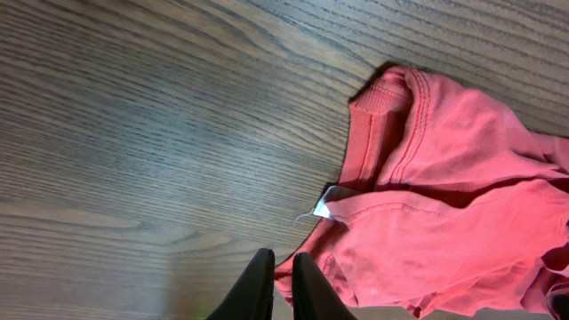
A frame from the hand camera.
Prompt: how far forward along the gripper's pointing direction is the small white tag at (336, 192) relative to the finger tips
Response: About 109 mm.

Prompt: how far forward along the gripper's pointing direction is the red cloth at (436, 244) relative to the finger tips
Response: About 120 mm.

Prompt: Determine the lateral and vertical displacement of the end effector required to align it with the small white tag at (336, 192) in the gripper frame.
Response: Right 38 mm; down 41 mm.

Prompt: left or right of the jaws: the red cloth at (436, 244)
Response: Right.

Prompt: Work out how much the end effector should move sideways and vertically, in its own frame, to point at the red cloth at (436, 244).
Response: Right 130 mm; down 100 mm.

